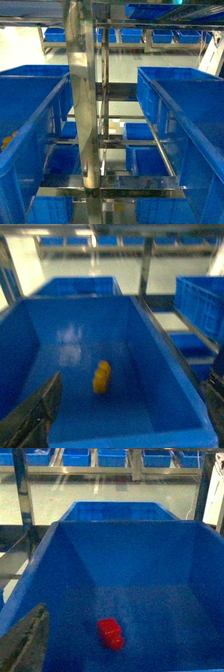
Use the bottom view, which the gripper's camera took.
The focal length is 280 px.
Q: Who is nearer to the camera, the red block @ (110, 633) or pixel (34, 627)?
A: pixel (34, 627)
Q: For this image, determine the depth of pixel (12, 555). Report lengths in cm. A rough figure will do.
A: 88
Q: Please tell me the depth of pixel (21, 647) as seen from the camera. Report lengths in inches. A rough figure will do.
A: 3
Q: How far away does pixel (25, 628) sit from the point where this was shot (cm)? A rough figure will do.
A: 8
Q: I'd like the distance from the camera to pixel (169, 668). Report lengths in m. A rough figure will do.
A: 0.46
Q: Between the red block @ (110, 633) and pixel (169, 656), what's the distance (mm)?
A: 109
